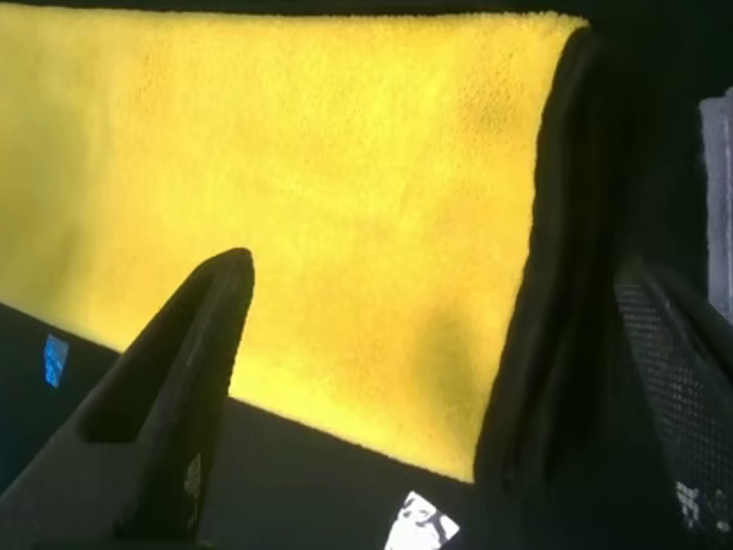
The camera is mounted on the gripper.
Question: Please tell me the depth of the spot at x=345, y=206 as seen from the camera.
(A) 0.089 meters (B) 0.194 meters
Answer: B

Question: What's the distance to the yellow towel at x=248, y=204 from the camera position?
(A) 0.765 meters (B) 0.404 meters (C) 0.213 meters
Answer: C

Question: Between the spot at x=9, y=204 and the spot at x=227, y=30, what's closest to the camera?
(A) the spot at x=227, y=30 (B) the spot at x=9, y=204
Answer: A

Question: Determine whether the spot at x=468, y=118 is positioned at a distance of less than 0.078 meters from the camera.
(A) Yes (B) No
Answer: B

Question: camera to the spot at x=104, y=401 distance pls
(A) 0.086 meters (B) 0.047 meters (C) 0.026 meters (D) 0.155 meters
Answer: A

